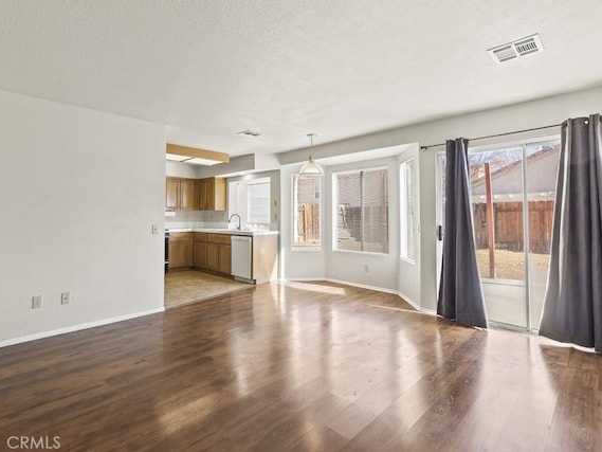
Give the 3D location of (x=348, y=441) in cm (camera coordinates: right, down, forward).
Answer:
(26, 115, 175)

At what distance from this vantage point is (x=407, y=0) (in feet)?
6.07

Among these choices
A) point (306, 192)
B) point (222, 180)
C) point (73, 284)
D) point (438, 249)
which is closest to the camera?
point (73, 284)

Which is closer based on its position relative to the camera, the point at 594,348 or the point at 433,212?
the point at 594,348

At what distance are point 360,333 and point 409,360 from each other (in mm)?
711

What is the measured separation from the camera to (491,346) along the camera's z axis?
3.09m

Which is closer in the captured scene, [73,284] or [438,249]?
[73,284]

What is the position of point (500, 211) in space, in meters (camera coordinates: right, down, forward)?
(2.26, -0.17, 3.72)

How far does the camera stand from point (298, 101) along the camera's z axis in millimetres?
3408

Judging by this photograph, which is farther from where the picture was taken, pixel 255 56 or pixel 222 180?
pixel 222 180

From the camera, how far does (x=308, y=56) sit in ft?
8.09

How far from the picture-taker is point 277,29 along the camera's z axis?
211cm

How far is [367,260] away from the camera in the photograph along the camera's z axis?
18.4ft

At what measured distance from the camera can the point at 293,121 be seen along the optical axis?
162 inches

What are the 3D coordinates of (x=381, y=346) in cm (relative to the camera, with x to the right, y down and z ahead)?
(76, 113, 308)

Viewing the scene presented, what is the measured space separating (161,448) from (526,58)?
354 centimetres

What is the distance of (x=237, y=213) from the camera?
764cm

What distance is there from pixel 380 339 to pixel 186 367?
1.83 metres

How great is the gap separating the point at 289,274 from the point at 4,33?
5.01 m

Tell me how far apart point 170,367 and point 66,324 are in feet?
5.42

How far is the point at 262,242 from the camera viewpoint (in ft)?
19.9

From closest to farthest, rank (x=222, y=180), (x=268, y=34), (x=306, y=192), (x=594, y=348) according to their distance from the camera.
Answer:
(x=268, y=34) → (x=594, y=348) → (x=306, y=192) → (x=222, y=180)

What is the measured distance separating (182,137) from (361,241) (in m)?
3.37
